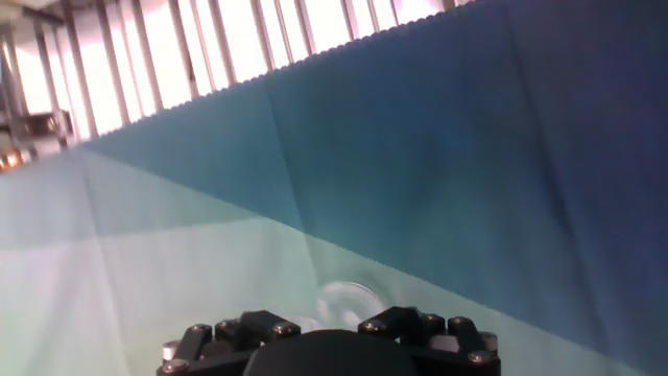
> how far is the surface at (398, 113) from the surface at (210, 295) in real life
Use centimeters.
23.0 cm
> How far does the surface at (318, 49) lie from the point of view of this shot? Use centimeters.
39.5 cm
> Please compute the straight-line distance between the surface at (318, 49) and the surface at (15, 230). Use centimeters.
36.4 cm
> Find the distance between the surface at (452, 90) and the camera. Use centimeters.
36.4 cm
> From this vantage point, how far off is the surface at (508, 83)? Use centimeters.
35.3 cm
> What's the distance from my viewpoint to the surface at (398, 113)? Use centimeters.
37.5 cm
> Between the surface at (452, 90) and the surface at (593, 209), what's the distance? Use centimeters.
13.3 cm
